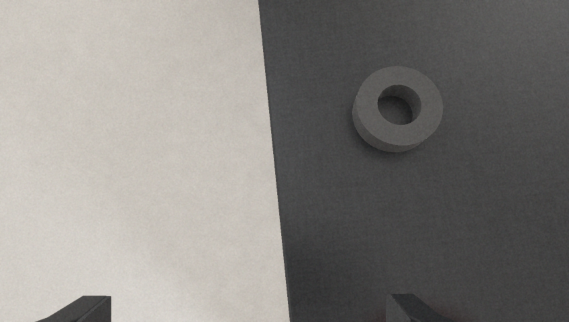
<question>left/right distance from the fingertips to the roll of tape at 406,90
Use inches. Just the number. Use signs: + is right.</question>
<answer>4.3</answer>
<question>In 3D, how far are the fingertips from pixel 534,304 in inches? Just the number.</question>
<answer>8.2</answer>
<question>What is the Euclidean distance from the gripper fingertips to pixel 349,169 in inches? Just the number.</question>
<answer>5.7</answer>
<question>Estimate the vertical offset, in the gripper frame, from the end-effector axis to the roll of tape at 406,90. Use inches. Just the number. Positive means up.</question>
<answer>4.4</answer>
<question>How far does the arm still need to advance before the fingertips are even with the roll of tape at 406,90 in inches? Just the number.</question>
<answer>4.6</answer>
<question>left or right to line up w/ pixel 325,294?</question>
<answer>right</answer>
